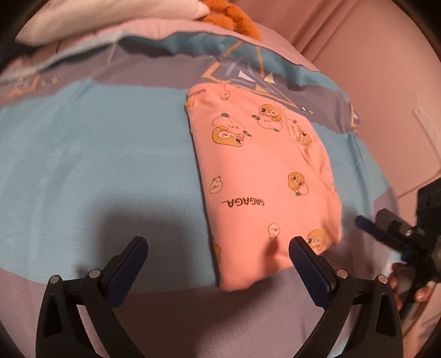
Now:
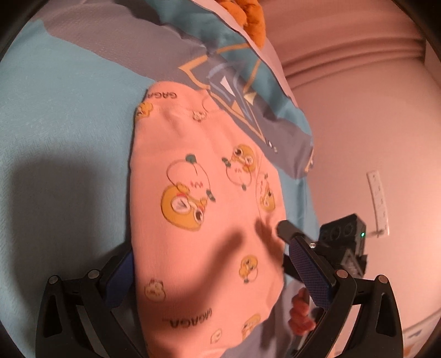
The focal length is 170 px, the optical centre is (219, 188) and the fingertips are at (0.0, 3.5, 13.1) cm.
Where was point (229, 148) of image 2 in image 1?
[255, 109]
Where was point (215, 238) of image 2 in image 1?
[257, 155]
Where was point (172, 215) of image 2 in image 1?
[219, 140]
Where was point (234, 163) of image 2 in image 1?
[262, 117]
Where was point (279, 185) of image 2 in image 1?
[312, 128]
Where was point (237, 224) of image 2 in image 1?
[276, 151]
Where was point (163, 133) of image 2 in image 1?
[205, 109]
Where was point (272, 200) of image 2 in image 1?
[308, 138]
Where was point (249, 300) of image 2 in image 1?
[306, 212]
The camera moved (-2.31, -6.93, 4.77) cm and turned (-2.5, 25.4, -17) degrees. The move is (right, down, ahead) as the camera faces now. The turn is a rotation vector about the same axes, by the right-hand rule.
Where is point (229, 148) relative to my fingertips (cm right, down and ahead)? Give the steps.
Match in image 1: (255, 109)
Lens distortion: too large to triangulate
Depth by eye ≈ 15.7 cm
Right of the camera = (x − centre x) × depth ÷ focal length = (229 − 219) × 15.7 ÷ 170 = 0.9 cm
Down from the camera = (y − centre y) × depth ÷ focal length = (148 − 188) × 15.7 ÷ 170 = -3.7 cm
From the fingertips = (right, down, depth) − fingertips = (0.9, -3.7, 15.7) − (0.0, 3.5, 13.1) = (0.9, -7.2, 2.6) cm
If I closed now, would that point be between the fingertips? no
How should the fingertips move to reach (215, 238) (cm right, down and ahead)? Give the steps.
Match in image 1: (257, 155)
Lens distortion: small
Without the rotation = (257, 155) rotated by (2.5, -25.4, 17) degrees = (191, 149)
Parallax in y = 149 − 238 = -89 px
Pixels from centre = 149 − 188 = -39 px
Depth = (focal length × move down − pixels from centre × move ahead) ÷ parallax = (170 × (-6.93) − (-39) × 4.77) ÷ (-89) = (-1178.1 − (-186.03)) ÷ (-89) = -992.07 ÷ (-89) = 11.1 cm
Right of the camera = (x − centre x) × depth ÷ focal length = (215 − 219) × 11.1 ÷ 170 = -0.3 cm
Down from the camera = (y − centre y) × depth ÷ focal length = (238 − 188) × 11.1 ÷ 170 = 3.3 cm
From the fingertips = (right, down, depth) − fingertips = (-0.3, 3.3, 11.1) − (0.0, 3.5, 13.1) = (-0.3, -0.2, -2.0) cm
If I closed now, would that point be between the fingertips? yes
